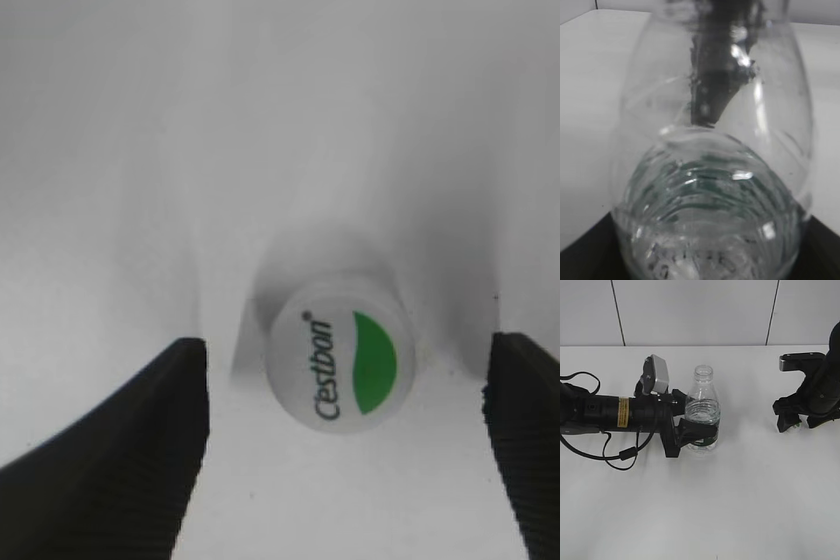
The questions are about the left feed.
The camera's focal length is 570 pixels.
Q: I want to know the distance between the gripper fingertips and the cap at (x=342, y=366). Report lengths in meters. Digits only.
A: 0.013
